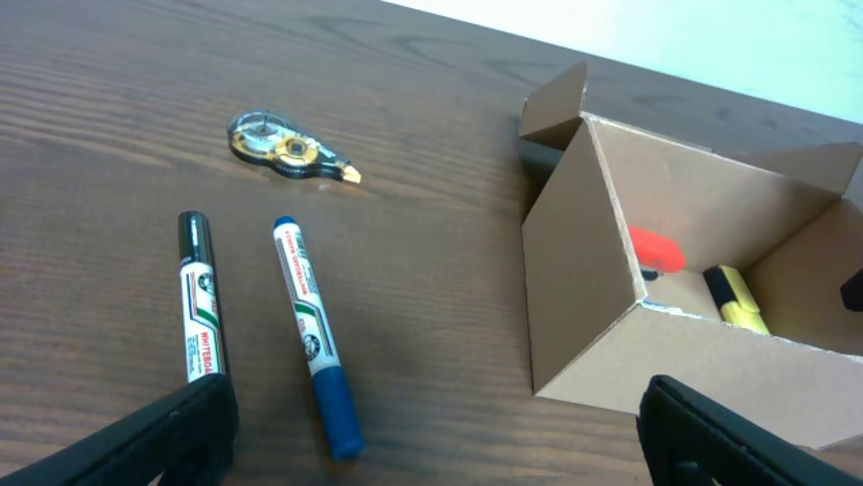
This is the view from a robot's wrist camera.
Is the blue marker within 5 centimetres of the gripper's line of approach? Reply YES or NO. NO
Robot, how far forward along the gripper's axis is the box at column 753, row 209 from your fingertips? 21.3 centimetres
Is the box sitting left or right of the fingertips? right
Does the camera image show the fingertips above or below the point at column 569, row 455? above
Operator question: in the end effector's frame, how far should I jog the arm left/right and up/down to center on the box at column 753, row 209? right 22.3 centimetres, down 4.0 centimetres
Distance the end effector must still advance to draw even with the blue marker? 9.0 centimetres
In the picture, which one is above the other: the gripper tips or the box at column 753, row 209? the box at column 753, row 209
